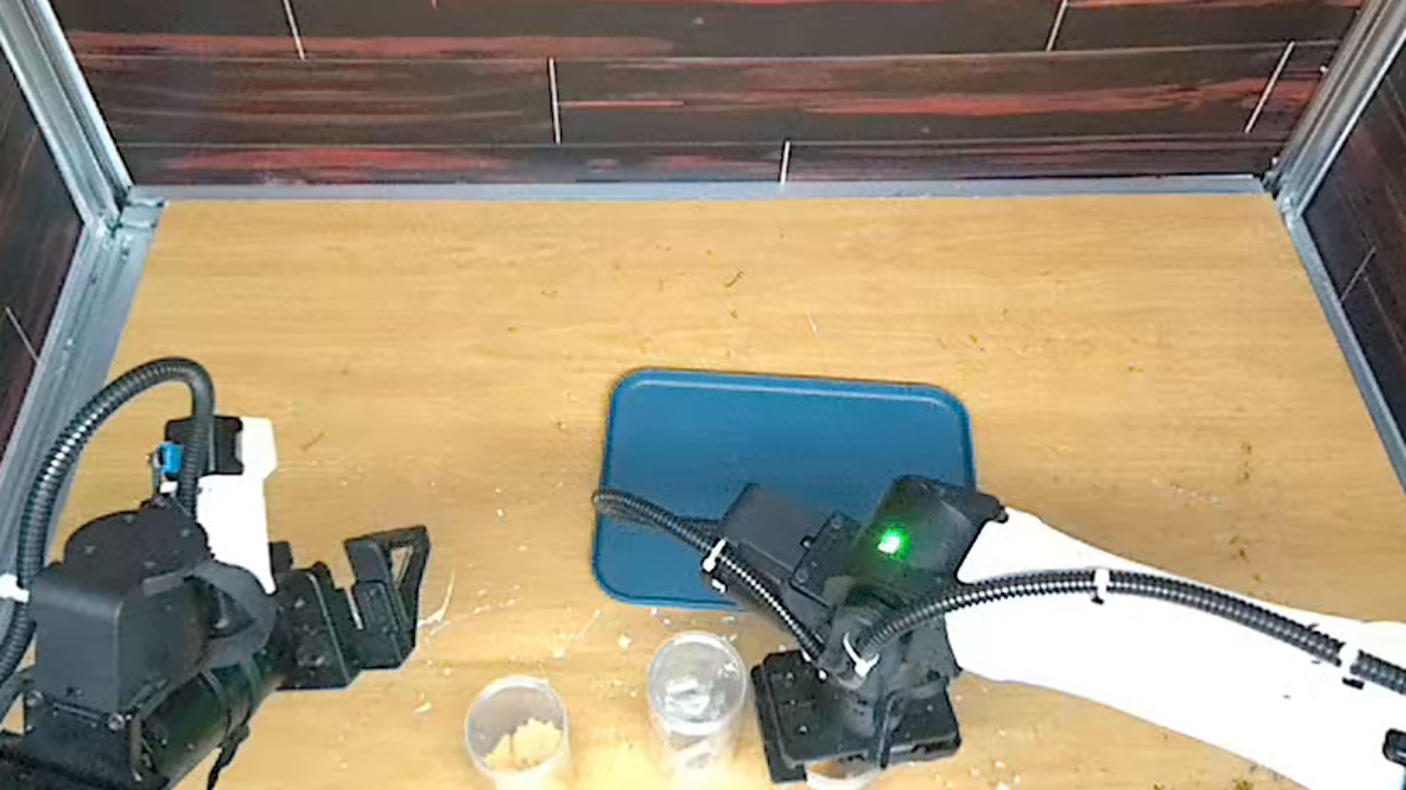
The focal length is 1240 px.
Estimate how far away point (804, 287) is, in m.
1.149
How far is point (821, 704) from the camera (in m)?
0.690
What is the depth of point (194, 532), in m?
0.531
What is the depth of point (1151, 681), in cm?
49.2
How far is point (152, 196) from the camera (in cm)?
126.5
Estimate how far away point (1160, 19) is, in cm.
109.1
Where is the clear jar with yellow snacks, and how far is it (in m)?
(517, 725), 0.819 m
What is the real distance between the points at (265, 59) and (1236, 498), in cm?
91.6
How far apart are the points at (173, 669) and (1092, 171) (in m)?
1.048
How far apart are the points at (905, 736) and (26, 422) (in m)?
0.828
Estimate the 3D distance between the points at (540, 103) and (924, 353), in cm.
42.1
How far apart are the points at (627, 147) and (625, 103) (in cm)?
6.5
